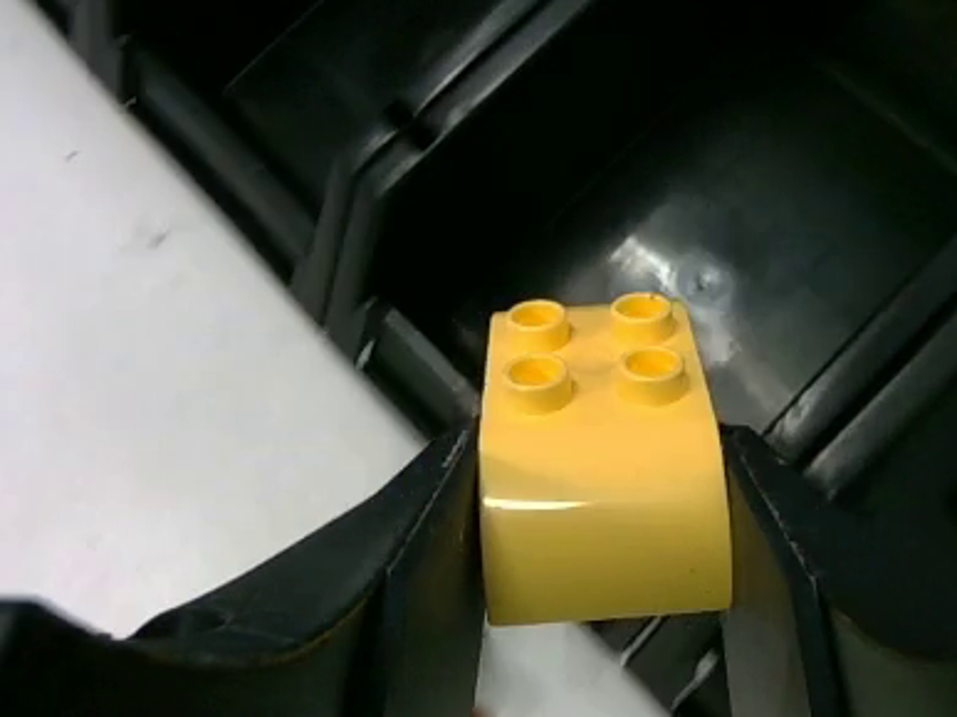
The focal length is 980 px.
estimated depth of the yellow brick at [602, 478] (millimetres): 122
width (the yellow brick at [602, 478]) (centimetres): 3
